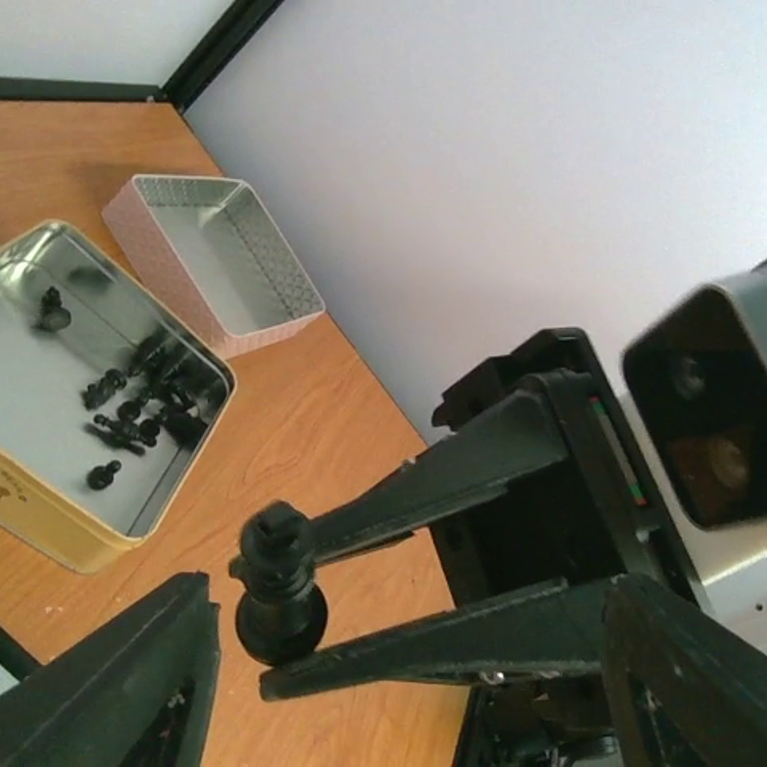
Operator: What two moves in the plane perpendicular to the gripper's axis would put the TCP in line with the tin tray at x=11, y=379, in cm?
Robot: left by 26.8, down by 10.0
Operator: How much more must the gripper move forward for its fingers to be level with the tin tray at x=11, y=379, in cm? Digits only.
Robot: 30.6
